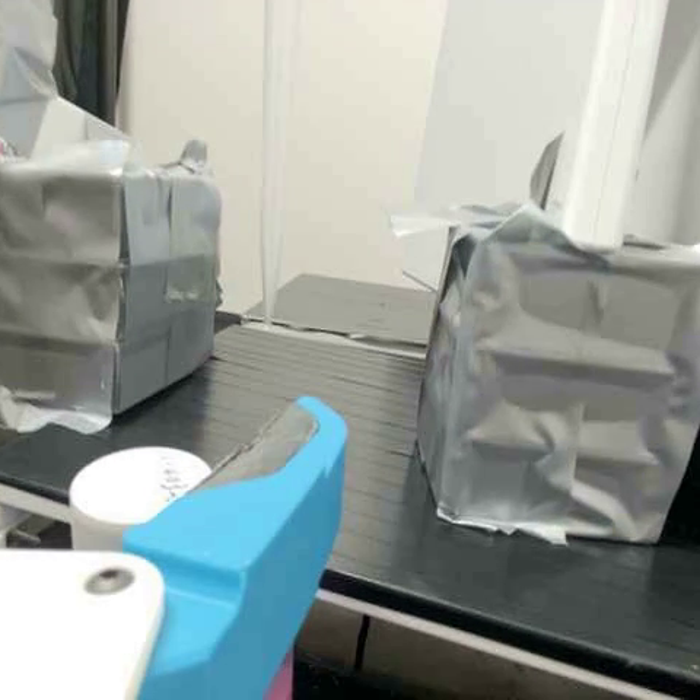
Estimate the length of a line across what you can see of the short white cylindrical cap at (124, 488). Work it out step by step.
Real span: about 3.8 cm
Endpoints: (71, 533), (172, 449)
Span in the image = sqrt((172 - 71)^2 + (533 - 449)^2) = 131 px
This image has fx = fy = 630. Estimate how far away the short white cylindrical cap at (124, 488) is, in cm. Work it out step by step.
Distance = focal length * real span / span in the image = 630 * 3.8 / 131 = 18.3 cm
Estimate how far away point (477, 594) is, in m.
0.211
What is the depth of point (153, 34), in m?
1.147
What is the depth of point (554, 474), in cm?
24.6
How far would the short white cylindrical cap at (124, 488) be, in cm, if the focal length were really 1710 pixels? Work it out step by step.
Distance = focal length * real span / span in the image = 1710 * 3.8 / 131 = 49.6 cm
